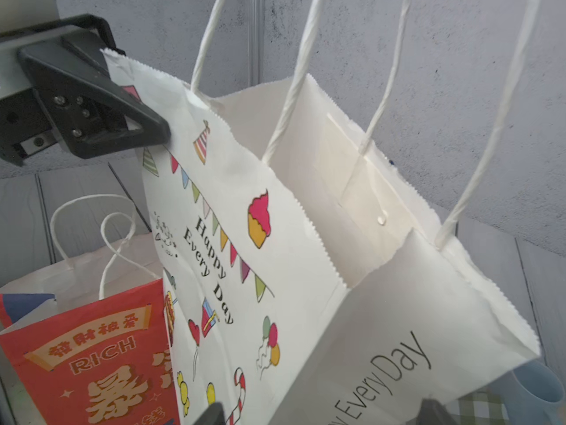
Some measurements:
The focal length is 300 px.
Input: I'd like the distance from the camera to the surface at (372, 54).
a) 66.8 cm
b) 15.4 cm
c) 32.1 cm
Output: a
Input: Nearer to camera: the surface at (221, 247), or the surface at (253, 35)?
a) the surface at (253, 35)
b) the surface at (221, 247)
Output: b
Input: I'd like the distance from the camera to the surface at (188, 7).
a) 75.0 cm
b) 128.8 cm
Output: a
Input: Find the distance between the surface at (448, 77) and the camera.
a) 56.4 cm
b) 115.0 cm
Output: a
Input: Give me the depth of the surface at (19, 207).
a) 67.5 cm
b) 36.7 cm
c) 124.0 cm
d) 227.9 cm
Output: a
